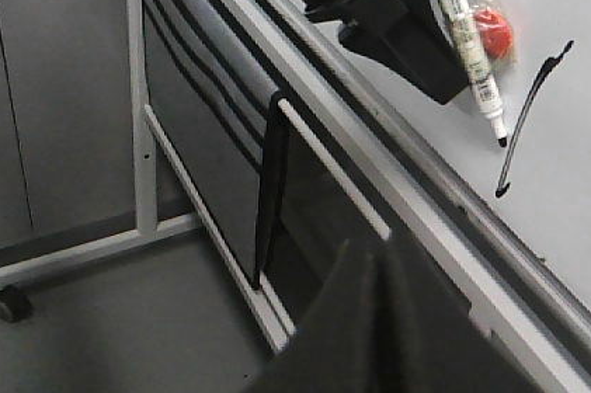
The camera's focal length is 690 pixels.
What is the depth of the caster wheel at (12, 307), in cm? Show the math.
Real size ≈ 6.2 cm
Endpoints: (3, 288), (19, 321)
Size in the image = √((19 - 3)² + (321 - 288)²) = 37 px
Distance = focal length · real size / size in the image = 690 · 6.2 / 37 = 115.6 cm
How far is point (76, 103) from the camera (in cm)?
106.8
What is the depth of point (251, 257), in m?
0.796
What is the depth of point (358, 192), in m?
0.556
